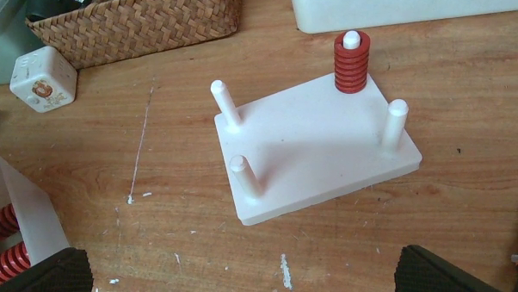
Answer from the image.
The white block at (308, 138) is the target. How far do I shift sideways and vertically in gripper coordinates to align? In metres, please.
right by 0.06 metres, down by 0.06 metres
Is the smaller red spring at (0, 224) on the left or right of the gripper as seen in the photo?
left
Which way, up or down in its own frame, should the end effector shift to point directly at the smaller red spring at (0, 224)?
down
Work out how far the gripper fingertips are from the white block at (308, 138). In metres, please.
around 0.22 metres
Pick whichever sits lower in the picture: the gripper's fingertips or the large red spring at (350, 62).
the gripper's fingertips
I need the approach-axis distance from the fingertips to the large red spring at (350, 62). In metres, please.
around 0.22 metres
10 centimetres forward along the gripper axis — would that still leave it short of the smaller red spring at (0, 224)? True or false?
true
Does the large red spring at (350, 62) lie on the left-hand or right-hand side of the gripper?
right
